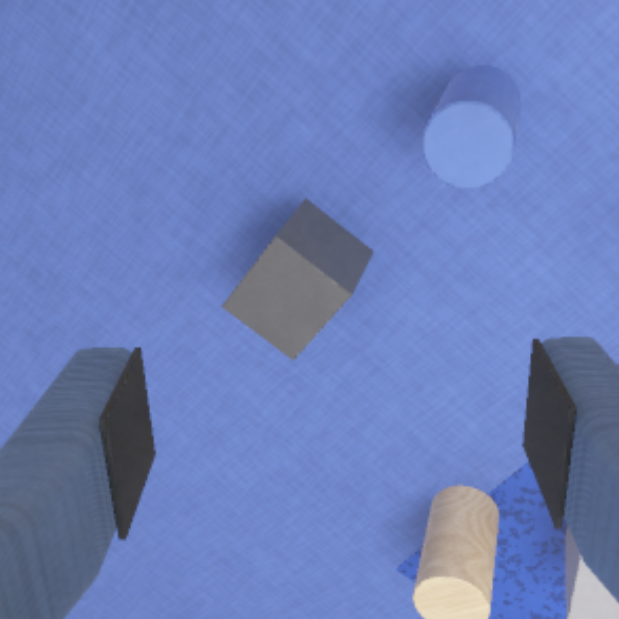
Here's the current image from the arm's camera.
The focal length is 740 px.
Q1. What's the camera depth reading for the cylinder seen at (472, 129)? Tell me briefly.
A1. Depth: 25.4 cm.

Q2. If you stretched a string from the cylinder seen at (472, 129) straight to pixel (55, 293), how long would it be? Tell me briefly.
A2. That's roughly 27.1 cm.

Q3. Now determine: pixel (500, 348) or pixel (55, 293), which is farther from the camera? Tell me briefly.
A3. It would be pixel (55, 293).

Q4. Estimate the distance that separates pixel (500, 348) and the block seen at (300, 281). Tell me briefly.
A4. They're about 11.0 cm apart.

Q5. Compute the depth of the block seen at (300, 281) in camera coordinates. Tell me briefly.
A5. It's 32.3 cm away.

